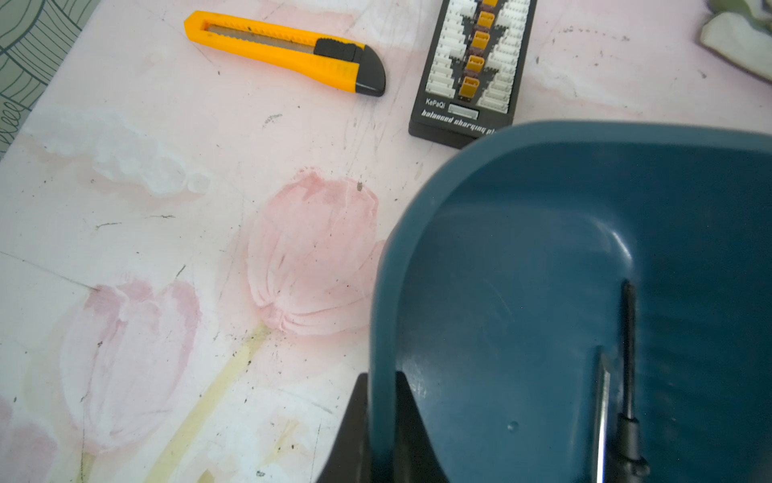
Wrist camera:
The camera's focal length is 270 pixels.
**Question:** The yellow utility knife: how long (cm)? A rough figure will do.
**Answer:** Approx. 16 centimetres.

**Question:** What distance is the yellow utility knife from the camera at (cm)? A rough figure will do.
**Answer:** Approx. 19 centimetres.

